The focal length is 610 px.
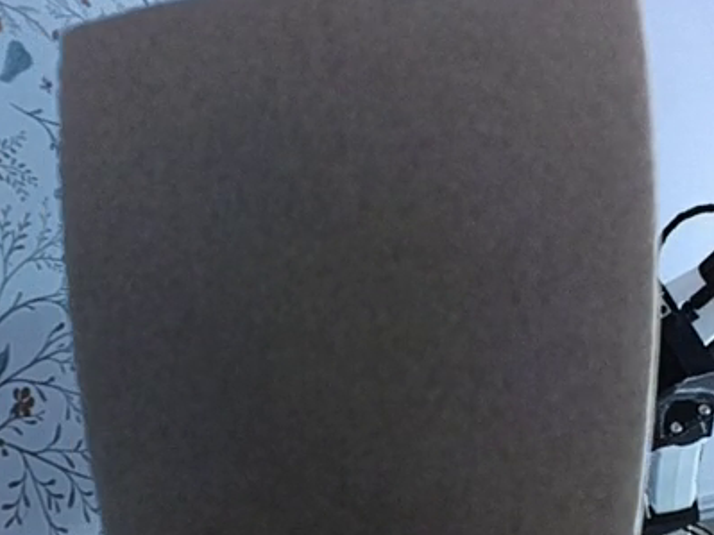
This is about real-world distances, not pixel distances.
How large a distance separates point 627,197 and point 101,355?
0.054 m

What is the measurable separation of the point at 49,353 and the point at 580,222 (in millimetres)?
292

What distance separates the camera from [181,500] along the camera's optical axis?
5.9cm

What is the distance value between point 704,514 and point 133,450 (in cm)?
94.6

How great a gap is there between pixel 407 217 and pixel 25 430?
10.57 inches

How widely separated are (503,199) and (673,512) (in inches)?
27.57

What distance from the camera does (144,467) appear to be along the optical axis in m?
0.060

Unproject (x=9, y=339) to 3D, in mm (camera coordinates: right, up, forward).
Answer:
(-164, -32, 256)

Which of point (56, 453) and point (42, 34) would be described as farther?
point (42, 34)

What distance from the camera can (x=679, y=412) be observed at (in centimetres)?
34.3

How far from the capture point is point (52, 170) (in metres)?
0.308

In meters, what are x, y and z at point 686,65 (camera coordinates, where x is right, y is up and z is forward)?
(0.407, 0.258, 0.659)

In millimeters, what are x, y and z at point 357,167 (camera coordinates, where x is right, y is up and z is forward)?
(0, 9, 54)

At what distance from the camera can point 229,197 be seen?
0.055m

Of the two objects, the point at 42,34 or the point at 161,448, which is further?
the point at 42,34

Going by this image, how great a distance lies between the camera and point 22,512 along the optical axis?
0.236 m

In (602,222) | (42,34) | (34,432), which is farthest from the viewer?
(42,34)

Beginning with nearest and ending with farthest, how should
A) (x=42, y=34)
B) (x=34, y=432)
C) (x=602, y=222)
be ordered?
1. (x=602, y=222)
2. (x=34, y=432)
3. (x=42, y=34)

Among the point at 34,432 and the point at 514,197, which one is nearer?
the point at 514,197

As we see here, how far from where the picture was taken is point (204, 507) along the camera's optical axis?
0.059 metres

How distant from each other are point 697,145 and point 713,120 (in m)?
0.040

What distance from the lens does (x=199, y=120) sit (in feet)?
0.180

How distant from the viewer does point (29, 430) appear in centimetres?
25.5
